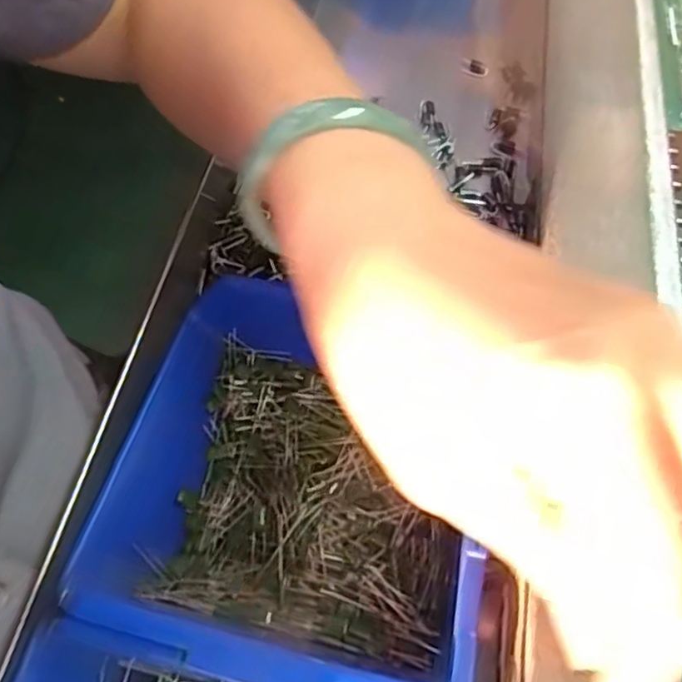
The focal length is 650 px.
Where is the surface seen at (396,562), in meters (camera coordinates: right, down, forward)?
(0.021, 0.076, 0.241)

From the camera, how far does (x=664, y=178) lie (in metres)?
0.258

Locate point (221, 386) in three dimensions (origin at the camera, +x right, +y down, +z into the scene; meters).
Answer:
(-0.048, 0.017, 0.271)

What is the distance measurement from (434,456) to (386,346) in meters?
0.027

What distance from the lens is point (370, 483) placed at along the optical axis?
0.255 metres

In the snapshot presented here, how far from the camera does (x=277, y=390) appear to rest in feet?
0.893

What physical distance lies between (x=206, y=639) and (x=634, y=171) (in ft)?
0.728

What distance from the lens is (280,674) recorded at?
0.604 feet

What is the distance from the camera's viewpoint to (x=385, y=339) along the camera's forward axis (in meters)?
0.141

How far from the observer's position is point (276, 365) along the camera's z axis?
0.275m

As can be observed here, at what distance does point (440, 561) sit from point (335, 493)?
4.7 cm

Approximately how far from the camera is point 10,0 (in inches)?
8.59

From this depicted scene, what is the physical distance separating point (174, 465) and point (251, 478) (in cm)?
3.1

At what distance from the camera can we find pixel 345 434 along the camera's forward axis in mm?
262

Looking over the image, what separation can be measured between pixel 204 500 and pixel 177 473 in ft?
0.049

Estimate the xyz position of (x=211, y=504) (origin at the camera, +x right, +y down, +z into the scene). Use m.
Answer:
(-0.048, 0.060, 0.260)

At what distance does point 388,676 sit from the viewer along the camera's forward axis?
182 millimetres

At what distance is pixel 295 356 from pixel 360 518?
0.068 m
